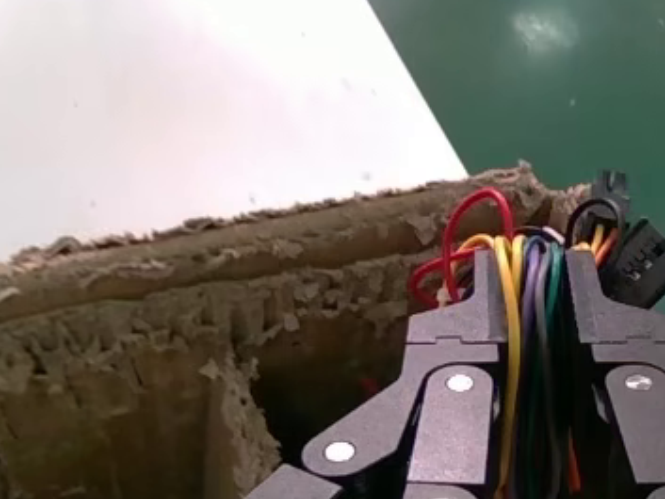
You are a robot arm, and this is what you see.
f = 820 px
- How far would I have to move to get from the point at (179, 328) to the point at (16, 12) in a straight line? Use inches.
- About 20.6 inches, straight-line.
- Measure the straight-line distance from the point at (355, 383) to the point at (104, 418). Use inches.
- Just about 2.5 inches.
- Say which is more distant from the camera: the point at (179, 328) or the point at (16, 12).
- I think the point at (16, 12).
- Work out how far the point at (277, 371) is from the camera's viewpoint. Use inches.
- About 8.4 inches.
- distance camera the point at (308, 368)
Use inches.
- It's about 8.6 inches away.
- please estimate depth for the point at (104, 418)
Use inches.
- Its depth is about 8.3 inches.
